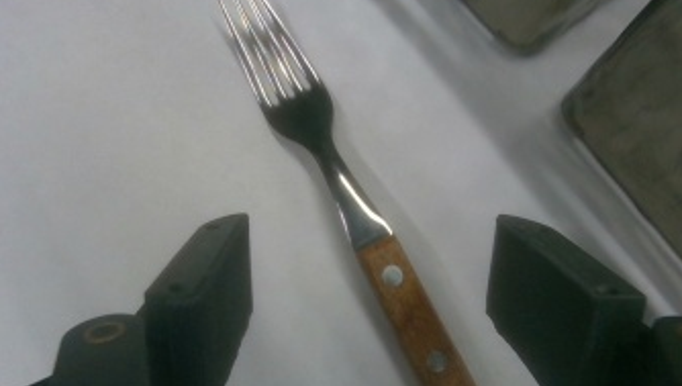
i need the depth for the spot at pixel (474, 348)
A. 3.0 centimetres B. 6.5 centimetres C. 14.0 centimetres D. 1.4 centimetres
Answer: C
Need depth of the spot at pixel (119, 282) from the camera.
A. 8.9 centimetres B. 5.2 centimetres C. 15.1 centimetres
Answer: C
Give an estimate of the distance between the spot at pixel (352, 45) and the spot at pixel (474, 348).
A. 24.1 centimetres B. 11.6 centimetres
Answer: B
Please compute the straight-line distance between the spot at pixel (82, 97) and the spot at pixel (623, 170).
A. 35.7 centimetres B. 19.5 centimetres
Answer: B
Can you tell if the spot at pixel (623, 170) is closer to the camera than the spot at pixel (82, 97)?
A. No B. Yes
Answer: B
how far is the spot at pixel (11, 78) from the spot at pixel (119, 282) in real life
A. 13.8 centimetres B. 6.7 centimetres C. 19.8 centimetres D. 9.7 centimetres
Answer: D
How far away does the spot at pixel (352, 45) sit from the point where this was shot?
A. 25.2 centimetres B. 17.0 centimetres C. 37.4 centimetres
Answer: B
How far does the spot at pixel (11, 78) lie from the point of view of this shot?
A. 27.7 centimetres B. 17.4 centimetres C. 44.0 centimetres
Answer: B
